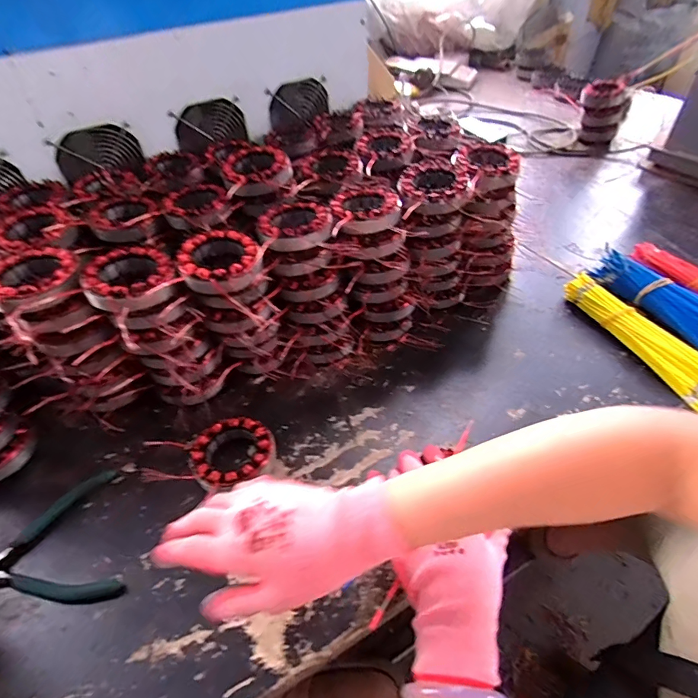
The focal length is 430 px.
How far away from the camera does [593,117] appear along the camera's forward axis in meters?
0.983

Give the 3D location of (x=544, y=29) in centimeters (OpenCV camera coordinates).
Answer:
(75.9, -124.0, 165.0)

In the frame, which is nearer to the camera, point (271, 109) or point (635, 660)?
point (635, 660)

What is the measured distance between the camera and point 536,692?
751 millimetres

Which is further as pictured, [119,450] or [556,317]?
[556,317]

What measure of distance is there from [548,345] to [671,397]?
5.79 inches

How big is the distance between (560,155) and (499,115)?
275 millimetres

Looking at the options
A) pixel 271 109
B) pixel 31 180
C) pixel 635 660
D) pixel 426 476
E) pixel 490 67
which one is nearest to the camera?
pixel 426 476

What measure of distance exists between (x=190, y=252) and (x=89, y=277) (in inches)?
3.93

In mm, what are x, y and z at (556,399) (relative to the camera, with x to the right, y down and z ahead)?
(252, 61, 517)

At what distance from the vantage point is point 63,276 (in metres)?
0.429

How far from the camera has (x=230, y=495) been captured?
0.314 m

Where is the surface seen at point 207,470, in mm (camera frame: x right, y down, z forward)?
(-149, 128, 448)

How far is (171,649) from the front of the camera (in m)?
0.354

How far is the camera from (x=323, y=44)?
0.704 m

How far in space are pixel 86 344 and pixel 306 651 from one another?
14.85 inches

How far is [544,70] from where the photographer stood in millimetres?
1320

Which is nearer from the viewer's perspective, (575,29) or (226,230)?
(226,230)

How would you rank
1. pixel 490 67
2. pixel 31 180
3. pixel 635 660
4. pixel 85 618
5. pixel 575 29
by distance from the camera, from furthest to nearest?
1. pixel 575 29
2. pixel 490 67
3. pixel 31 180
4. pixel 635 660
5. pixel 85 618

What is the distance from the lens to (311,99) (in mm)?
739

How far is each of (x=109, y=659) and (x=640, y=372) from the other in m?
0.635

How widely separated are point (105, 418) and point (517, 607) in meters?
0.818

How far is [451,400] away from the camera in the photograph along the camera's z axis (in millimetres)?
529
